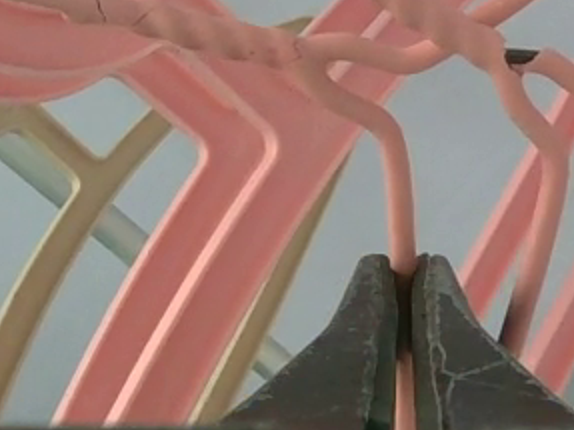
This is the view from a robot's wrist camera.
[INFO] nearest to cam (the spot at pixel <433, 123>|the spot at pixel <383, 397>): the spot at pixel <383, 397>
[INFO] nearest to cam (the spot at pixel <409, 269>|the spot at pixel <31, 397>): the spot at pixel <409, 269>
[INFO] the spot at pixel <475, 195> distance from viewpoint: 25.9 inches
